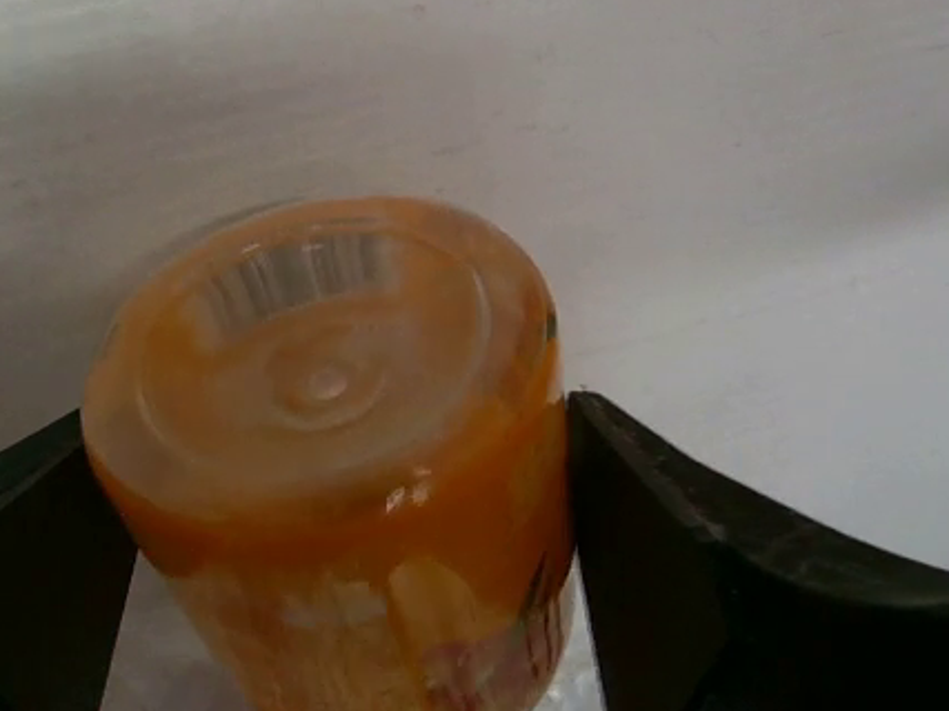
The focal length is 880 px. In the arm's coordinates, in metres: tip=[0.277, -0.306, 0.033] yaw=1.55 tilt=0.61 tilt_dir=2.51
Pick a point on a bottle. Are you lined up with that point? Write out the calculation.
Bottle: at (327, 434)
Going straight down, the gripper lands at: (356, 408)
Offset right in the image ~ -0.015 m
Offset up in the image ~ 0.017 m (as if seen from straight overhead; perspective puts the point's pixel below the landing spot)
Image right, in the arm's axes = (cos(yaw), sin(yaw)) = (cos(1.55), sin(1.55)) = (0.021, 1.000)
Image up, in the arm's axes = (-sin(yaw), cos(yaw)) = (-1.000, 0.021)
Move = offset right * image right + offset up * image up = -0.015 * (0.021, 1.000) + 0.017 * (-1.000, 0.021) = (-0.017, -0.015) m
New position = tip + move = (0.277, -0.306) + (-0.017, -0.015) = (0.260, -0.321) m
Length of the move = sqrt((-0.017)**2 + (-0.015)**2) = 0.023 m
Lined up (within 0.02 m)? 0.023 >= 0.02, so no
